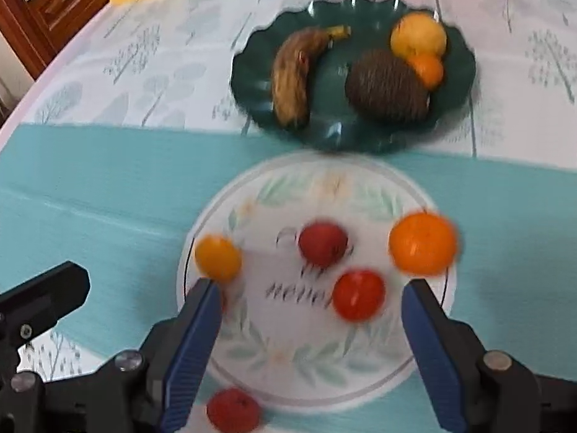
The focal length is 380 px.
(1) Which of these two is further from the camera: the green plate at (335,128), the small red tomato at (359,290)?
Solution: I think the green plate.
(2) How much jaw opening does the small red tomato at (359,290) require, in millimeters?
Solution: Maybe 33 mm.
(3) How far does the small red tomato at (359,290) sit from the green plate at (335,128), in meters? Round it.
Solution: Looks like 0.15 m.
